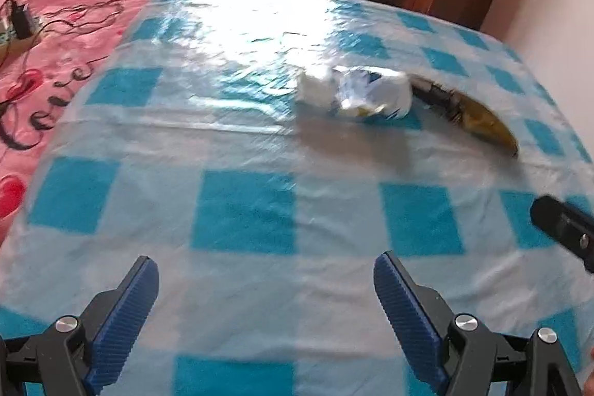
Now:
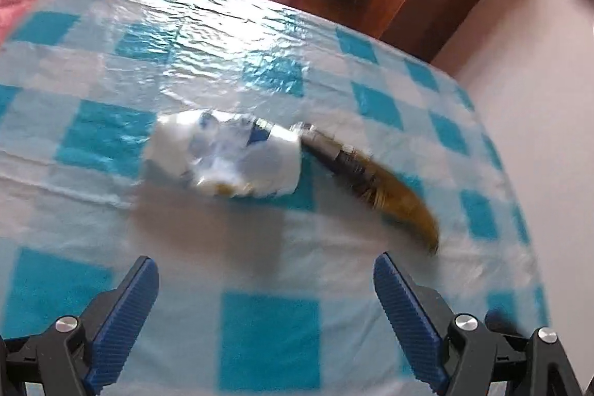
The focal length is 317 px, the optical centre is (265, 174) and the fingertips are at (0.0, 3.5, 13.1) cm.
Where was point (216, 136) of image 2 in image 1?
[344, 80]
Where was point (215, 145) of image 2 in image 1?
[346, 85]
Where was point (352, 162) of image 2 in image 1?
[442, 92]
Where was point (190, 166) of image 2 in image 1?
[336, 98]
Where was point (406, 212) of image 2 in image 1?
[488, 126]
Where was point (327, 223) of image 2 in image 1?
[434, 137]
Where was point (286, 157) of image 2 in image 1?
[401, 86]
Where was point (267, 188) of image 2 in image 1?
[393, 107]
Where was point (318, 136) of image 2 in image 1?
[413, 76]
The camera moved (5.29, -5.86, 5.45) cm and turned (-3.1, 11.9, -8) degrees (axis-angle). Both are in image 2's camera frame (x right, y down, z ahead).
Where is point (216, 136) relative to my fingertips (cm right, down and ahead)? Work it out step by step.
In image 1: (344, 80)
Lens distortion: too large to triangulate
Depth ≈ 18.6 cm
Right of the camera = (x − centre x) × depth / focal length = (216 − 265) × 18.6 / 317 = -2.9 cm
Down from the camera = (y − centre y) × depth / focal length = (136 − 174) × 18.6 / 317 = -2.2 cm
Offset = (right, down, depth) − fingertips = (-2.9, -2.2, 18.6) − (0.0, 3.5, 13.1) = (-2.9, -5.7, 5.5) cm
Between the fingers? no
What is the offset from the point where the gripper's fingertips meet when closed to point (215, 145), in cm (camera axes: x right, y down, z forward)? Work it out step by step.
In image 1: (346, 85)
Lens distortion: too large to triangulate
Depth ≈ 18.2 cm
Right of the camera = (x − centre x) × depth / focal length = (215 − 265) × 18.2 / 317 = -2.9 cm
Down from the camera = (y − centre y) × depth / focal length = (145 − 174) × 18.2 / 317 = -1.7 cm
Offset = (right, down, depth) − fingertips = (-2.9, -1.7, 18.2) − (0.0, 3.5, 13.1) = (-2.9, -5.2, 5.1) cm
Between the fingers? no
